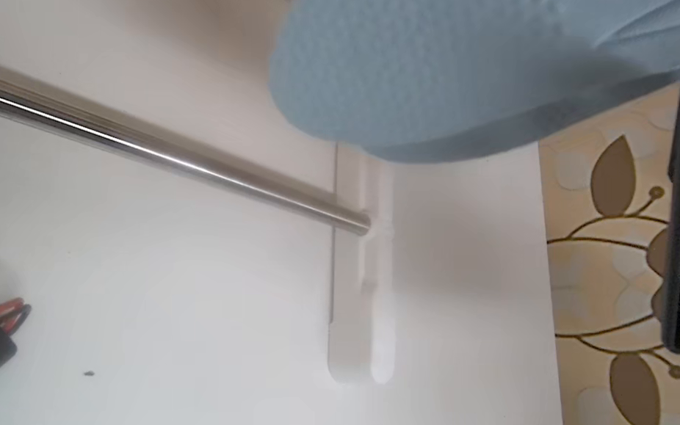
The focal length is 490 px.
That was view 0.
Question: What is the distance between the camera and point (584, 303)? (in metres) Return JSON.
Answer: {"estimate_m": 0.809}

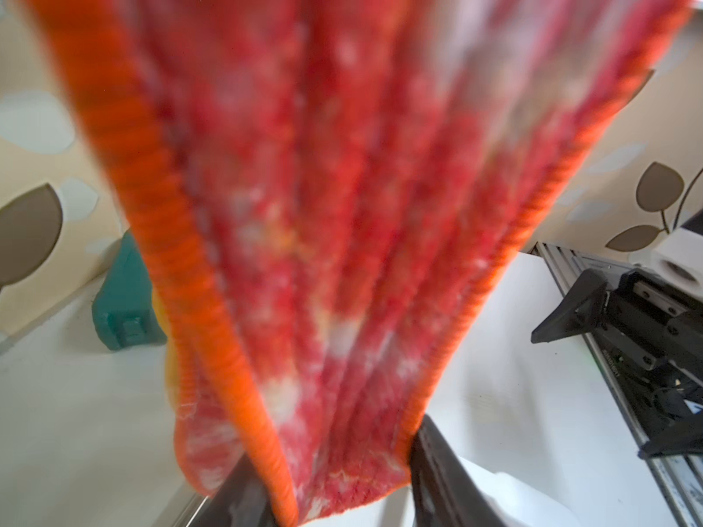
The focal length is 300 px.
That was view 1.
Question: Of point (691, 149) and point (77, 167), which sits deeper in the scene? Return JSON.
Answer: {"estimate": "point (691, 149)"}

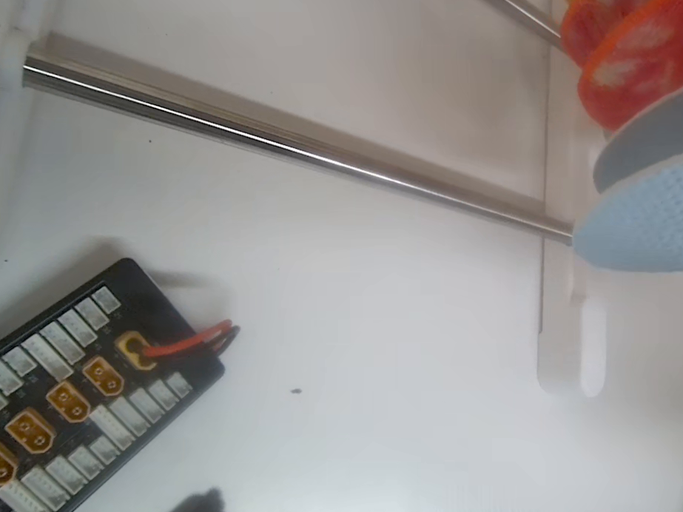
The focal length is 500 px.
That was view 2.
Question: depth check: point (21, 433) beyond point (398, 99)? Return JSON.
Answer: {"estimate": false}

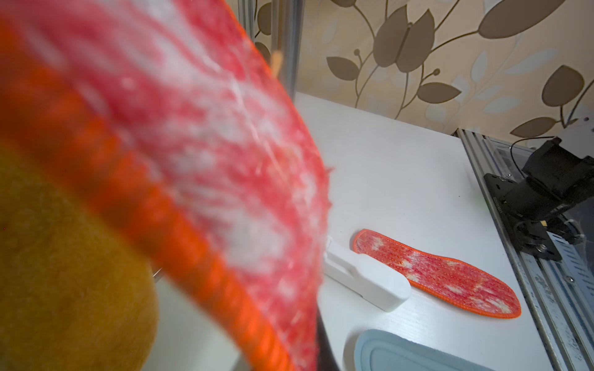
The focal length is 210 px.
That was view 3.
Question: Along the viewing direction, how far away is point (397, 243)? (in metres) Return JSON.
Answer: {"estimate_m": 0.333}

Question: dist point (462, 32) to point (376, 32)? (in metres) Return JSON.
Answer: {"estimate_m": 0.208}

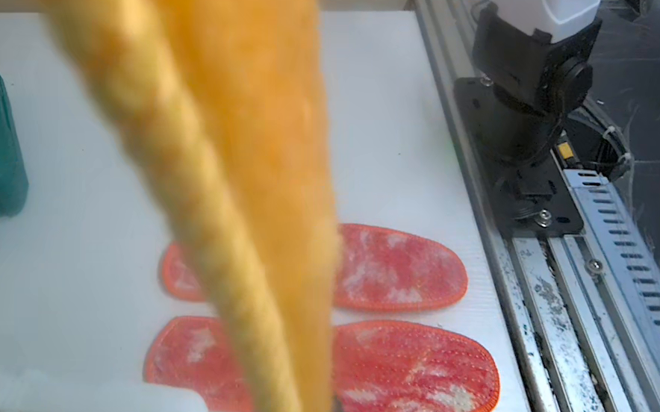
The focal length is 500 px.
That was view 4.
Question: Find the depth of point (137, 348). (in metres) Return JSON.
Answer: {"estimate_m": 0.374}

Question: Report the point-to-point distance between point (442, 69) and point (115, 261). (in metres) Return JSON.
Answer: {"estimate_m": 0.404}

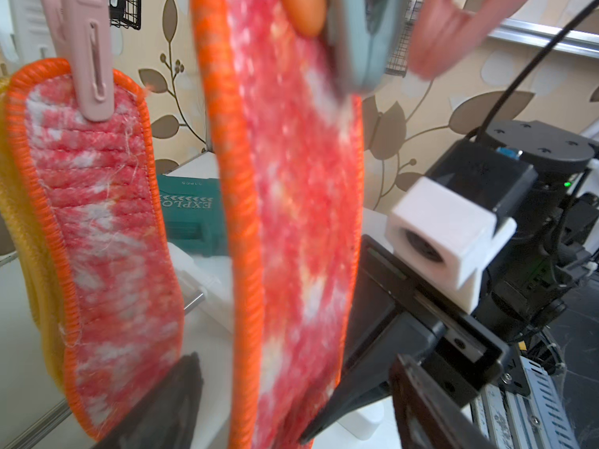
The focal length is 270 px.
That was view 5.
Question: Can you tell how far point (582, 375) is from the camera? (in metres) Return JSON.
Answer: {"estimate_m": 0.435}

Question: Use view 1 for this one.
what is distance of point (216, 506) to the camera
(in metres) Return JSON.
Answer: {"estimate_m": 0.059}

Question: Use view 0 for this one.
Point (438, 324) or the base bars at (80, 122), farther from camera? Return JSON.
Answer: {"estimate": "point (438, 324)"}

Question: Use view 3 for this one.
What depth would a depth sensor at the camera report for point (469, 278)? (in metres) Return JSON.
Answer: {"estimate_m": 0.314}

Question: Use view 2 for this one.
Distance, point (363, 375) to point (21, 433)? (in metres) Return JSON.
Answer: {"estimate_m": 0.157}

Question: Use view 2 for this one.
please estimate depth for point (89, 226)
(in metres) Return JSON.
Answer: {"estimate_m": 0.262}

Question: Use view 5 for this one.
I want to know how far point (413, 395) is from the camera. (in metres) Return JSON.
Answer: {"estimate_m": 0.079}

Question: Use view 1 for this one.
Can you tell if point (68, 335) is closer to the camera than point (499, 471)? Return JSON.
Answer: {"estimate": false}

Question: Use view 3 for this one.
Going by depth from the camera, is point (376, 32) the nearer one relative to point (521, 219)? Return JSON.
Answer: {"estimate": false}

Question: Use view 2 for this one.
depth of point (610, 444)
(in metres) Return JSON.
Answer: {"estimate_m": 0.405}

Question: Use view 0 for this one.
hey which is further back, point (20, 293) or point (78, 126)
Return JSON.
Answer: {"estimate": "point (78, 126)"}

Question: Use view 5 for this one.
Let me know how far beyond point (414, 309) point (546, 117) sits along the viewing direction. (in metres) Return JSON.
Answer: {"estimate_m": 0.394}

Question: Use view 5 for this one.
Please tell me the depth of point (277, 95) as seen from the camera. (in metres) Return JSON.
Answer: {"estimate_m": 0.060}

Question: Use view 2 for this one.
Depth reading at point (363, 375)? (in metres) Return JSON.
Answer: {"estimate_m": 0.311}

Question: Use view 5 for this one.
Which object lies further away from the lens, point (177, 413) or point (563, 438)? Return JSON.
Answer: {"estimate": "point (563, 438)"}

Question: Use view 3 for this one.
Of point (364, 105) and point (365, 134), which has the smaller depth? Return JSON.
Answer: {"estimate": "point (365, 134)"}

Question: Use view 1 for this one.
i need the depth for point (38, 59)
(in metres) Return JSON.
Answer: {"estimate_m": 0.311}

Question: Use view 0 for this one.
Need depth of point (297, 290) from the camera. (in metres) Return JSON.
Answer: {"estimate_m": 0.382}

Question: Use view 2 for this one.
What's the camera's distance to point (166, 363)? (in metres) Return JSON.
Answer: {"estimate_m": 0.253}

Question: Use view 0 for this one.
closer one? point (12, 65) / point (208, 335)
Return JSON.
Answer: {"estimate": "point (12, 65)"}

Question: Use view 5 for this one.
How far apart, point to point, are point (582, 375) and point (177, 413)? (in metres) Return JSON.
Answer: {"estimate_m": 0.634}

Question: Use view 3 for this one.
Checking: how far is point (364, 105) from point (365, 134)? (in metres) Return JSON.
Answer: {"estimate_m": 0.207}

